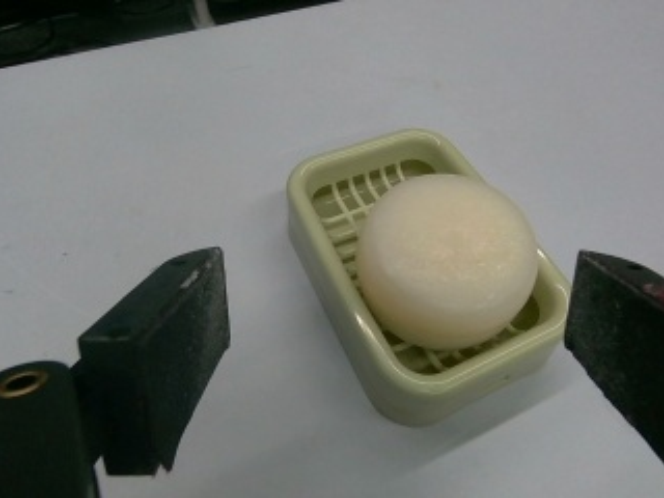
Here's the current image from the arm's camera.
The spot at pixel (218, 73) vs the spot at pixel (534, 453): is the first one nearer the camera?
1: Yes 2: No
2
How far is the round cream soap bar @ (447, 258) to the spot at pixel (575, 380)?
1: 17 millimeters 2: 85 millimeters 3: 50 millimeters 4: 29 millimeters
2
please estimate depth for the round cream soap bar @ (447, 258)
1: 85 millimeters 2: 154 millimeters
2
How far is the pale green soap dish @ (322, 196) from me, looking through this camera?
1: 63 millimeters 2: 214 millimeters 3: 34 millimeters 4: 116 millimeters
2
How do the spot at pixel (297, 137) and the spot at pixel (532, 335) compare, which is closer to the camera?
1: the spot at pixel (532, 335) 2: the spot at pixel (297, 137)
1
Estimate how far from the lens the spot at pixel (575, 380) is.
1: 354 millimeters 2: 182 millimeters 3: 685 millimeters
2
I want to know how far the spot at pixel (293, 223) is from the camera.
1: 483 millimeters 2: 314 millimeters 3: 204 millimeters
3
Measure the pale green soap dish @ (322, 196) to the spot at pixel (532, 335), straight line.
1: 236 millimeters 2: 110 millimeters
2
